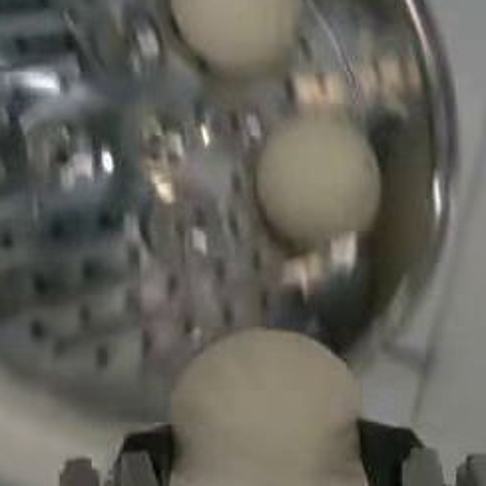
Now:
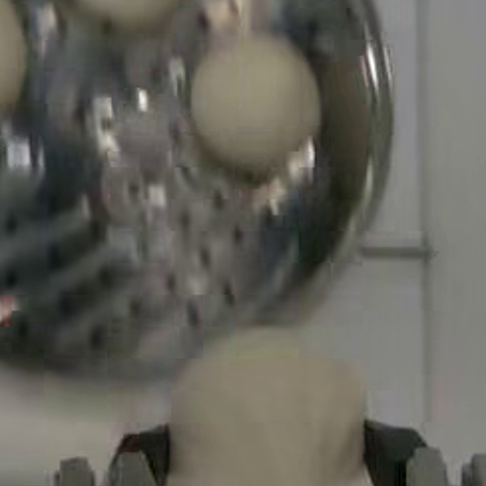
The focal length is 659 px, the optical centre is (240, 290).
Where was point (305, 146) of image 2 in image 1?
[348, 240]
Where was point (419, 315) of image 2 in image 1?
[402, 419]
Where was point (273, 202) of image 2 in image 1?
[305, 278]
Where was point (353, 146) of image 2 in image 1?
[399, 251]
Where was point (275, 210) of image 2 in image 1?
[305, 287]
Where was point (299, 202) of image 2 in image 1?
[330, 288]
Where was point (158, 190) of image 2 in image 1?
[201, 235]
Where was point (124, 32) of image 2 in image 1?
[214, 78]
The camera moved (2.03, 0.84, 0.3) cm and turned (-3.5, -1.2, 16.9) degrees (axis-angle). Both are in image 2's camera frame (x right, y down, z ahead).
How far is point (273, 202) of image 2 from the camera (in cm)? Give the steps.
Same point in image 1: (305, 278)
Lens distortion: small
Corrected for the turn = (305, 278) rotated by (3.5, 1.2, -16.9) degrees = (307, 218)
Disparity in x = 307 - 273 = 34 px
Pixels from centre = 307 - 240 = 67 px
Depth = (focal length · move right - pixels from centre · move ahead) / disparity = (659 · 2.03 - 67 · 0.3) / 34 = (1337.77 - 20.1) / 34 = 1317.67 / 34 = 38.8 cm
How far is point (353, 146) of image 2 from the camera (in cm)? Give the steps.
Same point in image 1: (399, 251)
Lens distortion: small
Corrected for the turn = (399, 251) rotated by (3.5, 1.2, -16.9) degrees = (390, 163)
Disparity in x = 390 - 353 = 37 px
Pixels from centre = 390 - 240 = 150 px
Depth = (focal length · move right - pixels from centre · move ahead) / disparity = (659 · 2.03 - 150 · 0.3) / 37 = (1337.77 - 45) / 37 = 1292.77 / 37 = 34.9 cm
